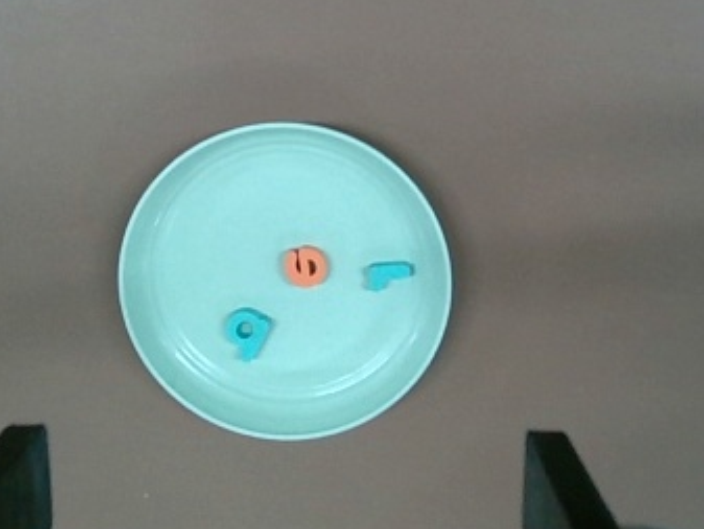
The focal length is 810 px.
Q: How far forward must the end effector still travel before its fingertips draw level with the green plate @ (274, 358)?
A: It's 0.337 meters.
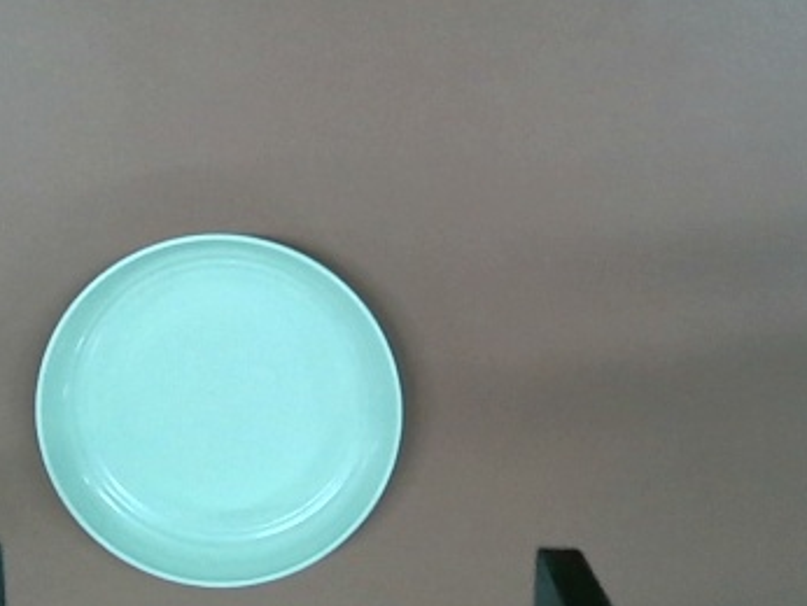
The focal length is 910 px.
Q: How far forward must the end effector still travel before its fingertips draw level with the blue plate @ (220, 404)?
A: It's 0.339 meters.
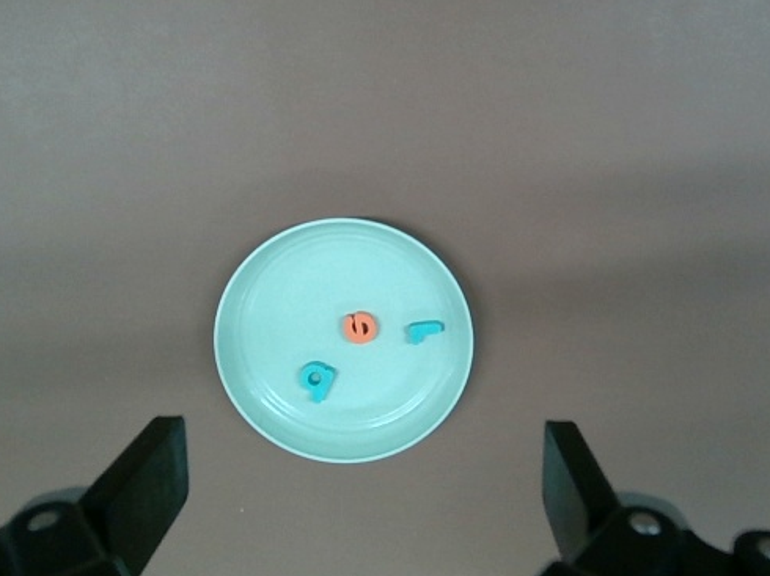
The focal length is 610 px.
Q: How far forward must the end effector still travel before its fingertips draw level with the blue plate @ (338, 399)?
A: It's 0.318 meters.
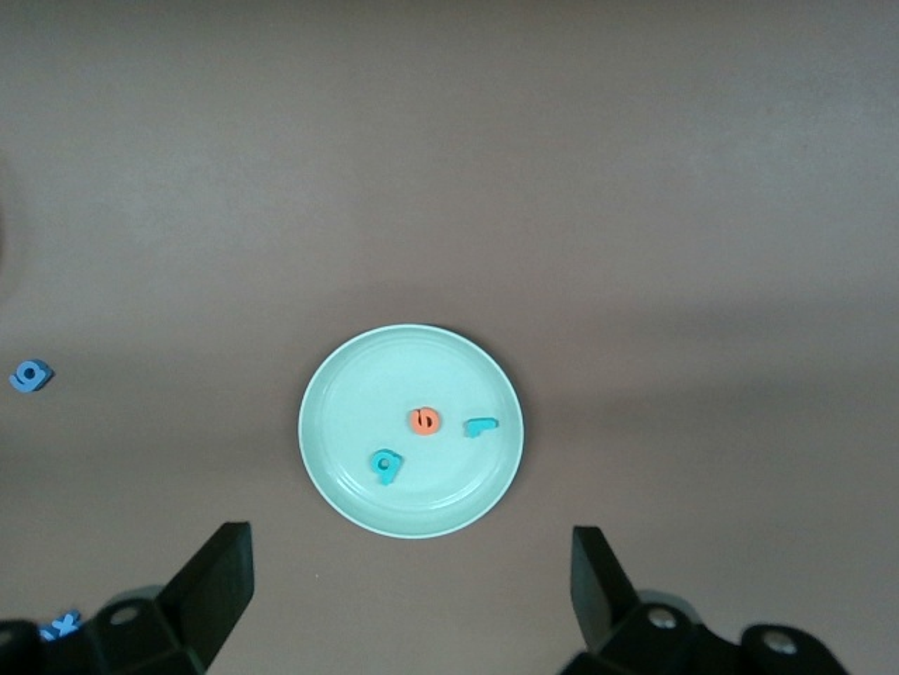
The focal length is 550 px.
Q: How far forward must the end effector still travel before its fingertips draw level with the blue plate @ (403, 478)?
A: It's 0.333 meters.
